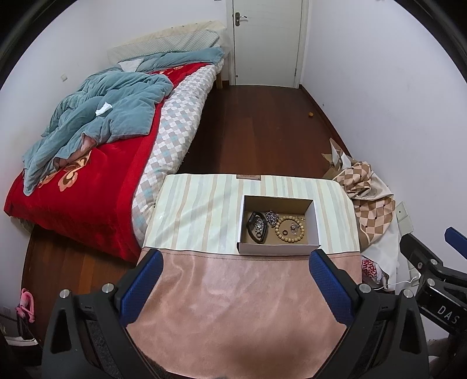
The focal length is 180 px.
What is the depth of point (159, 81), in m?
0.758
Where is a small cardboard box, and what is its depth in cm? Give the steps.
Location: (302, 208)
Opposite edges: (278, 255), (281, 197)
Apparent size = sqrt((281 - 278)**2 + (255 - 197)**2) = 58 px
Physical size ~ 13.5 cm
Depth = focal length * physical size / apparent size = 180 * 13.5 / 58 = 41.9 cm
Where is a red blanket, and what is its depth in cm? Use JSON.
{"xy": [85, 201], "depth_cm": 43.1}
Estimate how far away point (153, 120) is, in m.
0.651
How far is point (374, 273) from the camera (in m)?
0.564
